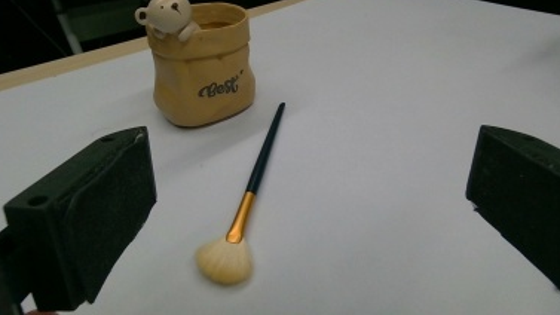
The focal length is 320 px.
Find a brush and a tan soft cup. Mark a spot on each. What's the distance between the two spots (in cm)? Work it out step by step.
Brush: pixel (223, 256), depth: about 16.3 cm
Tan soft cup: pixel (204, 73), depth: about 23.4 cm
Offset across the image: about 11.0 cm
Depth offset = 23.4 - 16.3 = 7.1 cm
Distance = sqrt(offset across the image^2 + depth offset^2) = sqrt(11.0^2 + 7.1^2) = 13.1 cm
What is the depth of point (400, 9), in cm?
50.3
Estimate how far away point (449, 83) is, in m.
0.317
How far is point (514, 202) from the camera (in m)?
0.065
